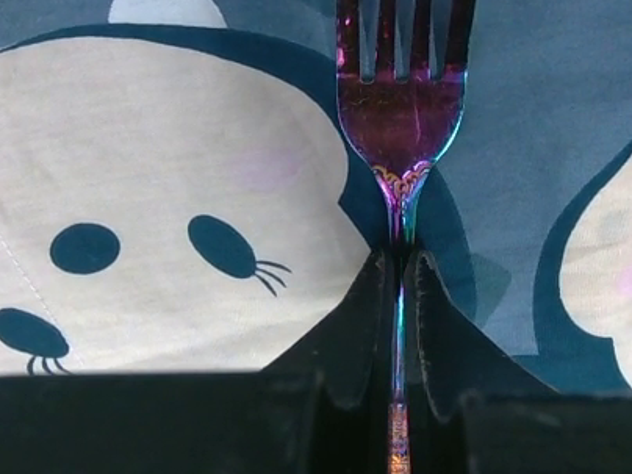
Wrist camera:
(1) Depth of the surface at (521, 147) from the viewer (centimetres)? Answer in a sentence.
Solution: The image puts the surface at (521, 147) at a depth of 12.3cm.
(2) Measured from the camera, is the surface at (22, 359) farther than the surface at (624, 138)? Reply YES or NO.
Solution: YES
(3) How far apart, point to point, are the surface at (146, 213) and the surface at (443, 138) (centimetres)? Answer in a sentence.
Solution: In the real scene, the surface at (146, 213) and the surface at (443, 138) are separated by 6.6cm, point to point.
